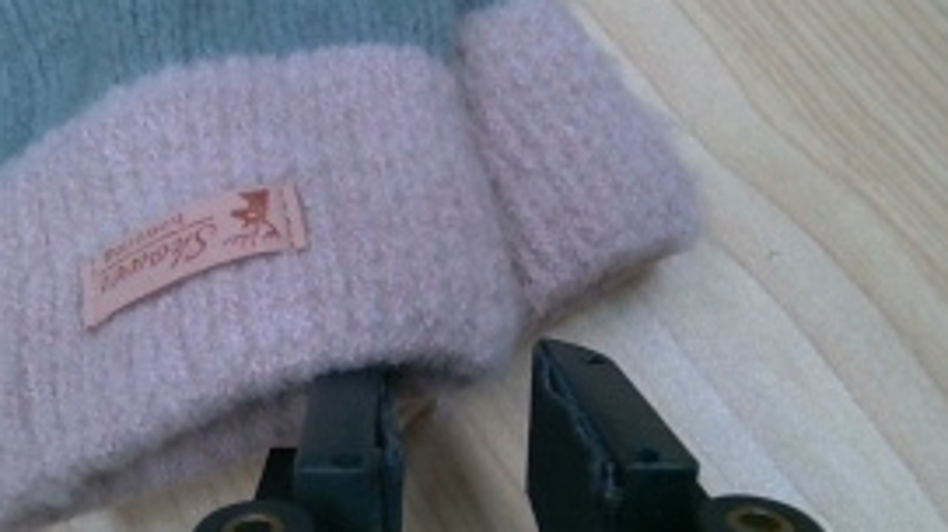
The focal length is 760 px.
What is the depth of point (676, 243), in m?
0.12
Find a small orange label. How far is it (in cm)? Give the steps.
Pixel: (239, 225)
Endpoints: (86, 286), (299, 206)
Span in pixels = sqrt((299 - 86)**2 + (286 - 206)**2) = 228 px
Real span ~ 3.3 cm
Distance from the camera = focal length * real span / span in pixels = 760 * 3.3 / 228 = 11.0 cm
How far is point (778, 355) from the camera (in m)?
0.13
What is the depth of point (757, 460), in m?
0.13
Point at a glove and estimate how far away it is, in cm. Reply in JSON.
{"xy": [166, 85], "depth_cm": 11.7}
